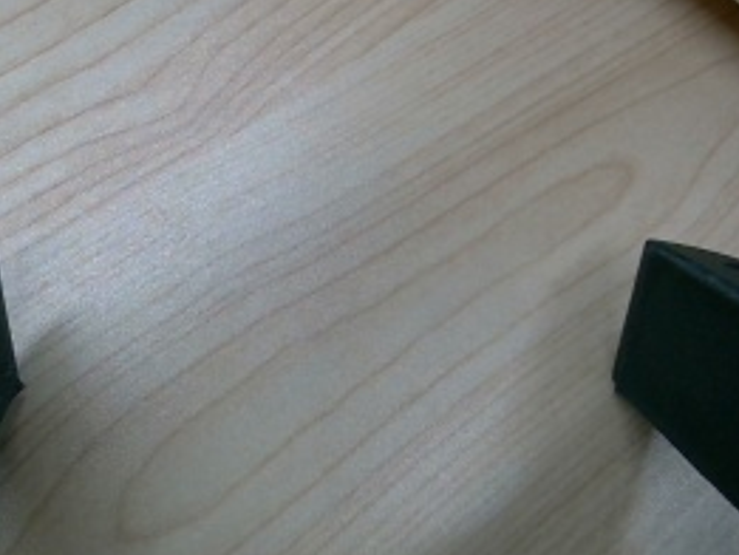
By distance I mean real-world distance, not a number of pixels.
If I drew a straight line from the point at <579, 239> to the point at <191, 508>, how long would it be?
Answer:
Around 7.9 cm
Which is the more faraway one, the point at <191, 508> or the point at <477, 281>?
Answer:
The point at <477, 281>
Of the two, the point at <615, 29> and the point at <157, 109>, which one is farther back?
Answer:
The point at <615, 29>
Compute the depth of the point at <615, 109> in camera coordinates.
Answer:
Around 12.7 cm
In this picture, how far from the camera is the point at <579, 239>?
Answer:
Around 11.5 cm
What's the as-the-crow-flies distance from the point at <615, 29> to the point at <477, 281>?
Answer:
Around 6.6 cm
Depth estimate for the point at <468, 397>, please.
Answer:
Around 10.0 cm
